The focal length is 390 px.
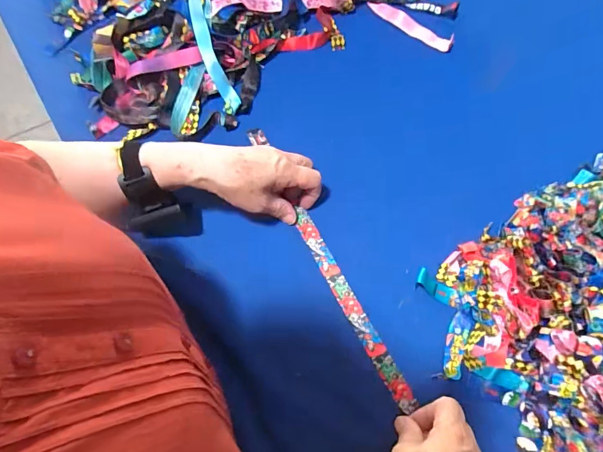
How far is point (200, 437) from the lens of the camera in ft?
0.801

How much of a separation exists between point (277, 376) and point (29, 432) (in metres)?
0.263

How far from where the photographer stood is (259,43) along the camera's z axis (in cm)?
57.7

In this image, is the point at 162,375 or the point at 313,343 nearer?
the point at 162,375

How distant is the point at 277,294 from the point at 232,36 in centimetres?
38.0

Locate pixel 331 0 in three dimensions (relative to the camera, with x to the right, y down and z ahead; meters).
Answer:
(0.048, -0.365, 0.625)

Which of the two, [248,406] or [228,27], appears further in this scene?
[228,27]

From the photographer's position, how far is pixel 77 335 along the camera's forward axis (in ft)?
0.757

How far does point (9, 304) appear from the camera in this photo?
21.0cm

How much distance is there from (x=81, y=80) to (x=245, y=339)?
46.8cm

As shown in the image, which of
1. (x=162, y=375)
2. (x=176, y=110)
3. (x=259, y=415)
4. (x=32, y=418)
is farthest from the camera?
(x=176, y=110)

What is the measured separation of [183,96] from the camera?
1.813 feet

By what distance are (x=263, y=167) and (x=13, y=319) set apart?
0.884ft

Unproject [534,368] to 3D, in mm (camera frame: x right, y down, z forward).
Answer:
(251, 153, 416)

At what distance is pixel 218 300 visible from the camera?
45.7 centimetres

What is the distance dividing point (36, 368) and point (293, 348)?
0.270 metres

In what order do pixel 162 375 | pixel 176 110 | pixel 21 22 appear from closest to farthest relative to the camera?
pixel 162 375, pixel 176 110, pixel 21 22

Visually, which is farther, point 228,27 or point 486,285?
point 228,27

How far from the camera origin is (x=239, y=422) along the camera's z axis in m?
0.400

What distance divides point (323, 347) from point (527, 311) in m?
0.222

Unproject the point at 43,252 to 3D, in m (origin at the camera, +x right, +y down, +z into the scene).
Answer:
(-0.160, 0.017, 0.240)

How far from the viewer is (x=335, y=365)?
422mm

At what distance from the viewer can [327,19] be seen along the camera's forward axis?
632 millimetres
